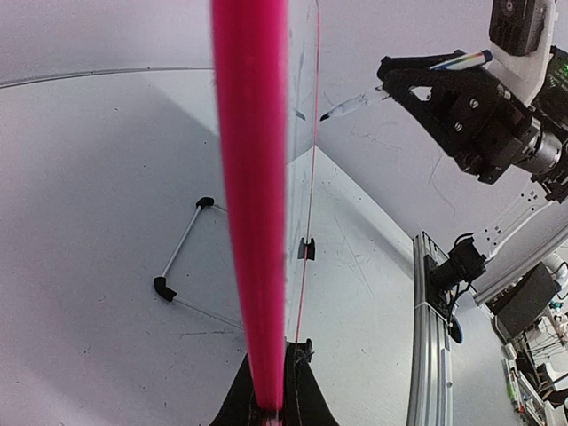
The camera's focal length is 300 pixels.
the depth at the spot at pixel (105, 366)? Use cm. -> About 18.5 cm from the camera.
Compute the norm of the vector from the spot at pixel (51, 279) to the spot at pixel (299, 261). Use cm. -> Roughly 31.3 cm in a straight line.
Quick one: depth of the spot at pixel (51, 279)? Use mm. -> That's 201 mm.
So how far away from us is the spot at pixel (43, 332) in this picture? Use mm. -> 169 mm or so.
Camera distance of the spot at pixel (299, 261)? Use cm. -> Depth: 42.0 cm.
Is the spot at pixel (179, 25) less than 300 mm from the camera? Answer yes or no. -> No.
